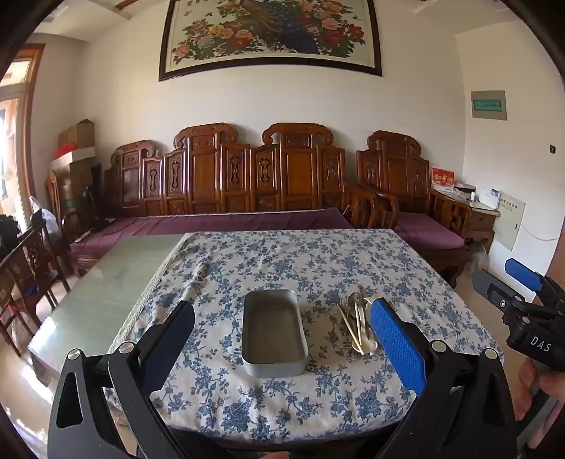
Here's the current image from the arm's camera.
Where in the image do you see any table, and how far from the camera (in m)? (Use can't see it if it's out of view.)
(x=117, y=282), 0.59 meters

I want to know how far pixel (x=246, y=129) is from the camera. Answer in m. Tell me briefly.
Around 1.46 meters.

Please give distance of the metal tray at (x=274, y=332) from pixel (x=173, y=104). Answer in m. Answer in a sentence. (Use can't see it if it's out of view.)
That's roughly 1.78 meters.

Please report the distance between the lens and pixel (x=159, y=212). Answer in m. Answer in a sentence.
Its depth is about 1.55 meters.

